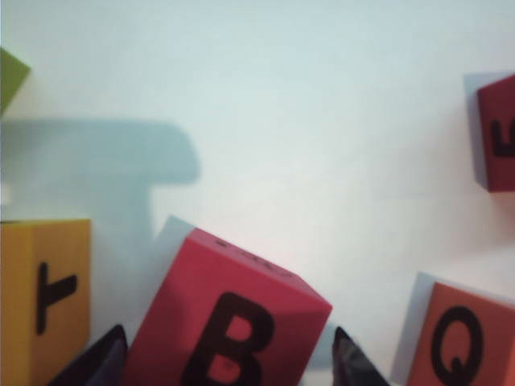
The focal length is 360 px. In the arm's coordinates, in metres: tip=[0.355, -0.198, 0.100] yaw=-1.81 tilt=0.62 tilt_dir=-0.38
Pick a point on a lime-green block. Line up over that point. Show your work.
Lime-green block: pixel (12, 76)
Where the gripper would land: (228, 331)
Gap right in the picture ≈ -0.086 m
Gap up in the picture ≈ 0.085 m
Picture right, in the arm's axes = (cos(yaw), sin(yaw)) = (cos(-1.81), sin(-1.81)) = (-0.237, -0.972)
Picture up, in the arm's axes = (-sin(yaw), cos(yaw)) = (0.972, -0.237)
Move = gap right × picture right + gap up × picture up = -0.086 × (-0.237, -0.972) + 0.085 × (0.972, -0.237) = (0.103, 0.063) m
Target = tip + move = (0.355, -0.198) + (0.103, 0.063) = (0.458, -0.135) m
Distance to move = √(0.103² + 0.063²) = 0.121 m
Lined up to begin with (within 0.02 m)? 0.121 ≥ 0.02, so no
